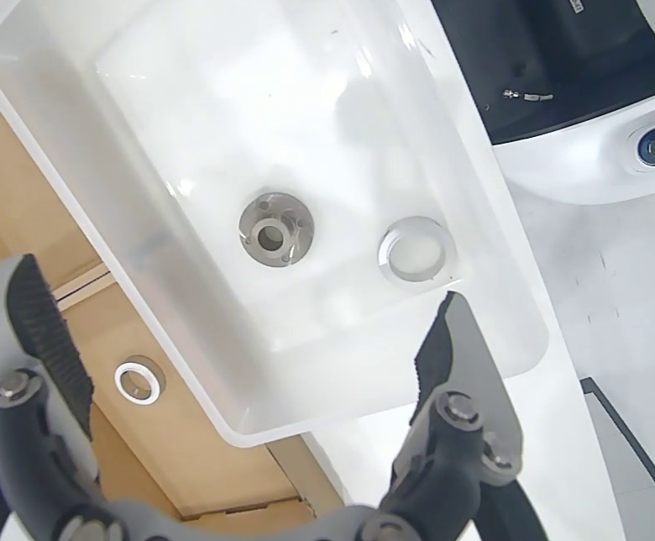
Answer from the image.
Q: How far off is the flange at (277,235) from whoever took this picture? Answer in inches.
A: 11.4 in
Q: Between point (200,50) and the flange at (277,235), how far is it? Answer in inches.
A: 5.4 in
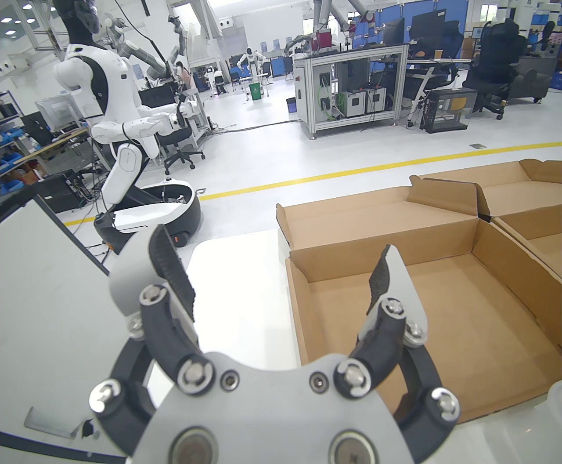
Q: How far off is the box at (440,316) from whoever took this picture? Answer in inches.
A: 10.8 in
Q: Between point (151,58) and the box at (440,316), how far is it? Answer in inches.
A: 145.0 in
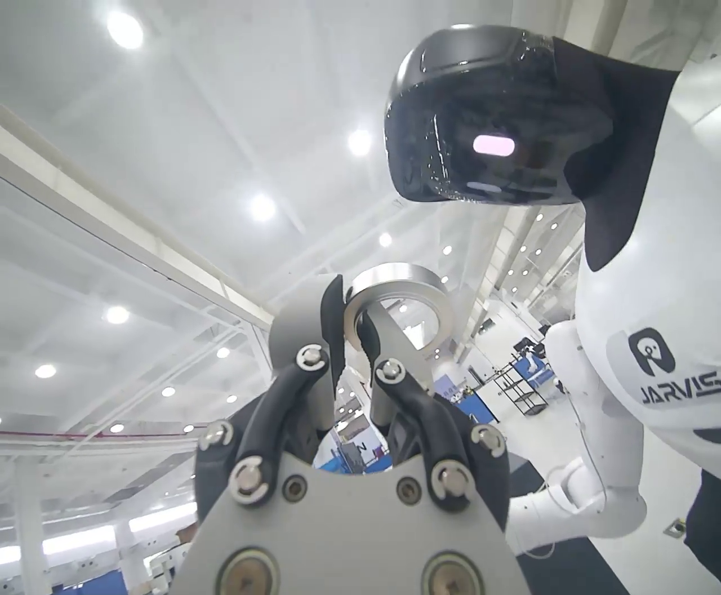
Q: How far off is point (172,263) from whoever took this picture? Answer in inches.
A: 154.8 in
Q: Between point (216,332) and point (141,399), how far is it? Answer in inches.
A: 82.5 in
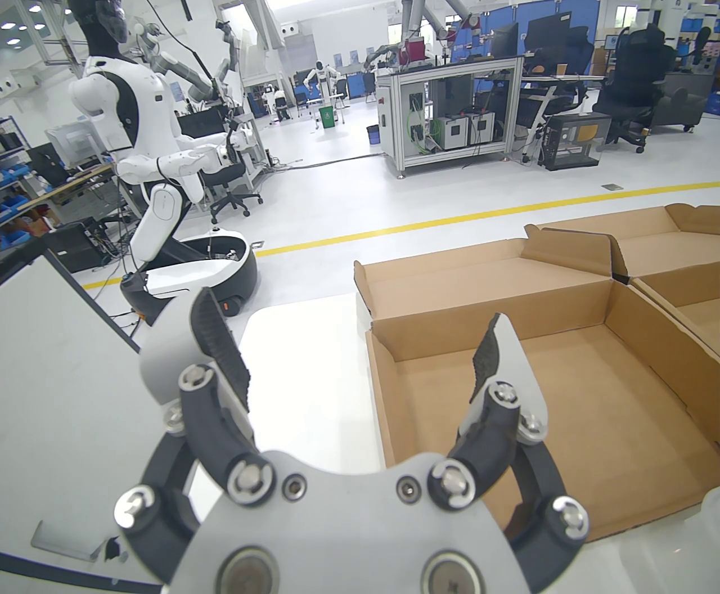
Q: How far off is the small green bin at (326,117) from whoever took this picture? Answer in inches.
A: 200.7 in
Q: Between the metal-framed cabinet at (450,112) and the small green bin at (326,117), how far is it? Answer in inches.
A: 126.2 in
